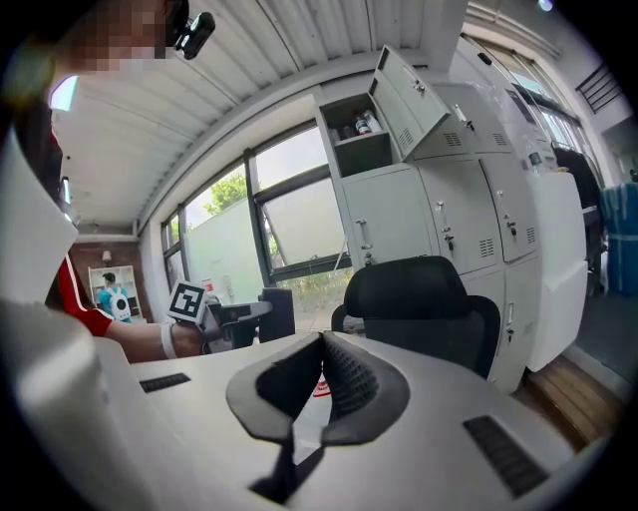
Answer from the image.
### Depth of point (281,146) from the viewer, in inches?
57.9

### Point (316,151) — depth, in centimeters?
135.0

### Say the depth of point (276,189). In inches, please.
56.0

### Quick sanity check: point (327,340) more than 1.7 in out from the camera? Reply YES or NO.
YES

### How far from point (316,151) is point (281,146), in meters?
0.465

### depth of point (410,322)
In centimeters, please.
39.9

